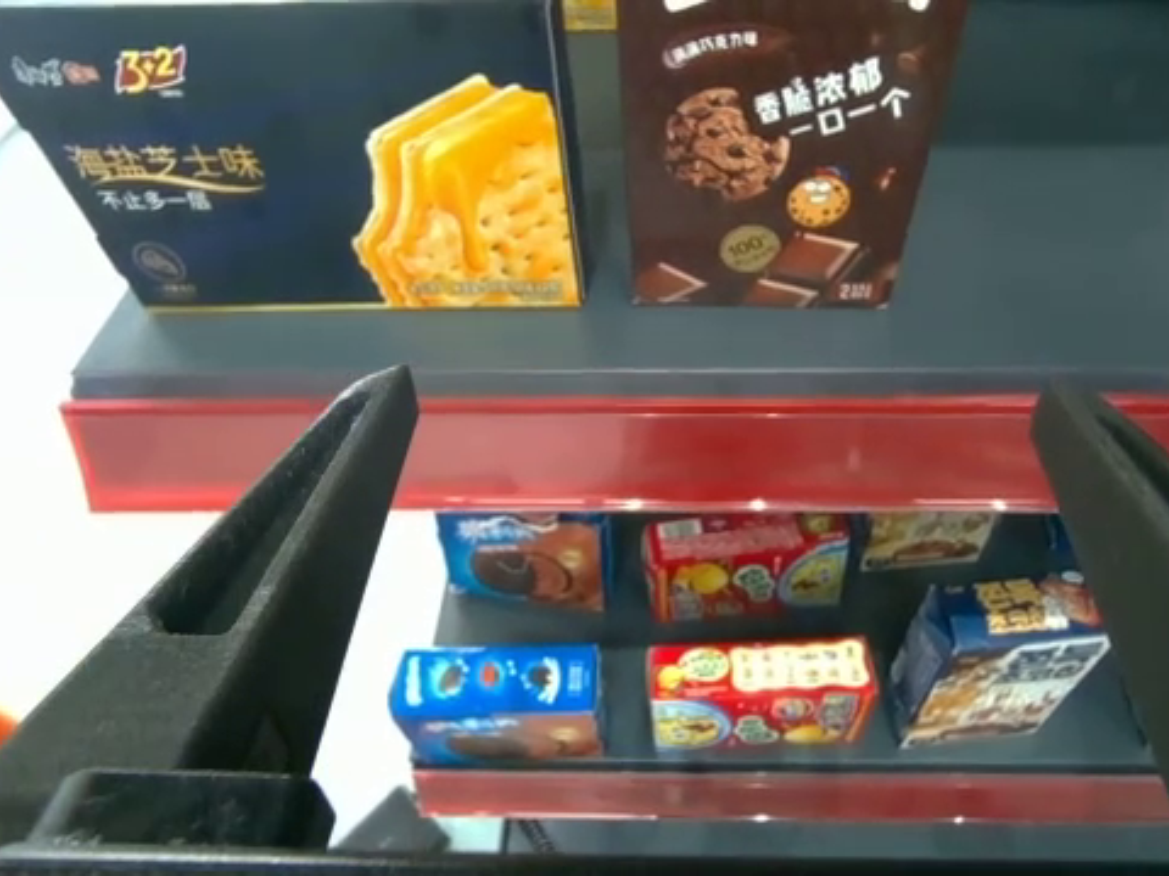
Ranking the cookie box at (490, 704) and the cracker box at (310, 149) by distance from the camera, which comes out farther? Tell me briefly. The cookie box is farther.
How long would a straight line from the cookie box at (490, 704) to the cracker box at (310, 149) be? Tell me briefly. Around 388 mm.
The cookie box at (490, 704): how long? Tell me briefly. Roughly 139 mm at its longest.
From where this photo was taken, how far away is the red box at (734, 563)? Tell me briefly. 609 mm from the camera.
